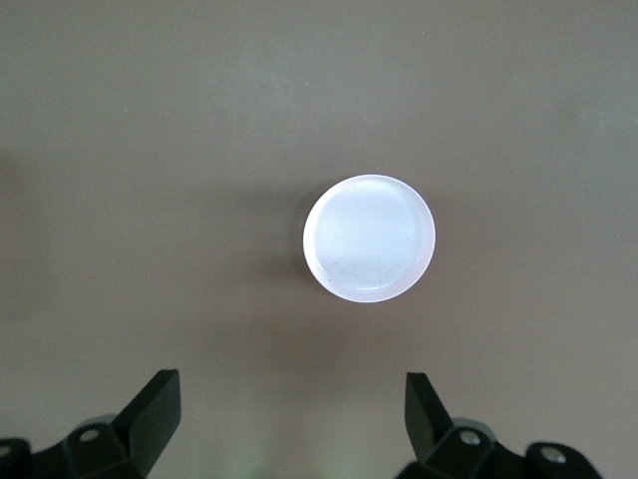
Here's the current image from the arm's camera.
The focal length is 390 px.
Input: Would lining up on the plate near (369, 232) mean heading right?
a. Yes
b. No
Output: a
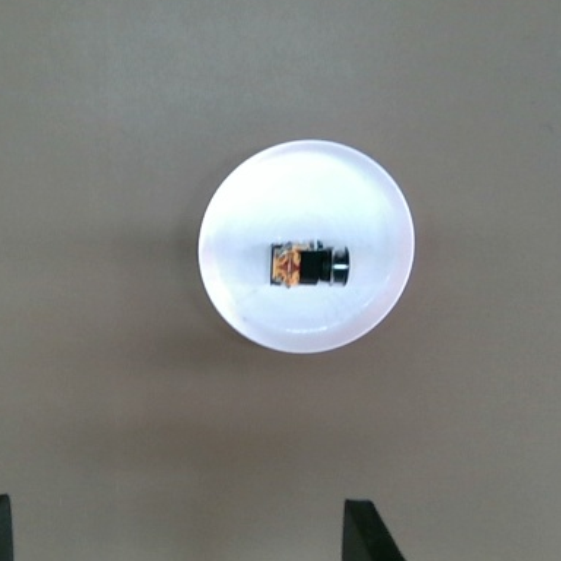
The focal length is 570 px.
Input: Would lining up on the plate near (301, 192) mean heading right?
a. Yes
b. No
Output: a
